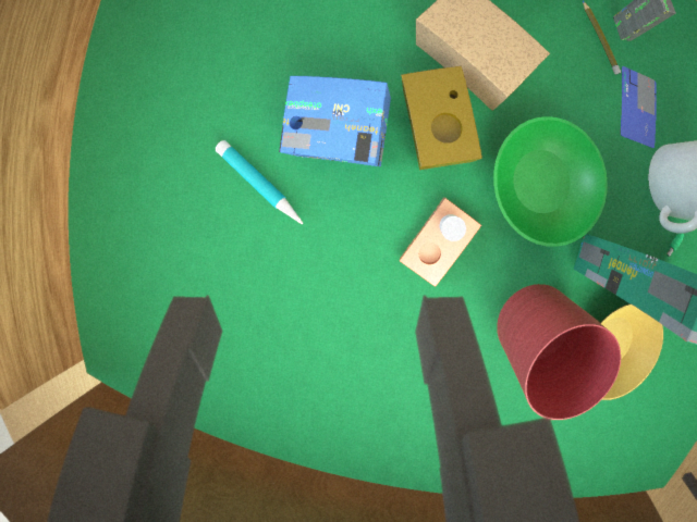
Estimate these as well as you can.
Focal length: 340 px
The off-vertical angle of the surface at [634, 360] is 40°.
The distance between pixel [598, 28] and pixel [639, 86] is 81 mm.
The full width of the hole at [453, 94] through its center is 8 mm.
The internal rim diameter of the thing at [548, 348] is 90 mm.
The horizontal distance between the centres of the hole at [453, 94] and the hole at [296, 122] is 140 mm.
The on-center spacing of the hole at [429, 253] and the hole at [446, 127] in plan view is 117 mm.
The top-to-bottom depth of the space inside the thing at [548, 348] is 107 mm.
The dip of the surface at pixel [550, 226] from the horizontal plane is 46°.
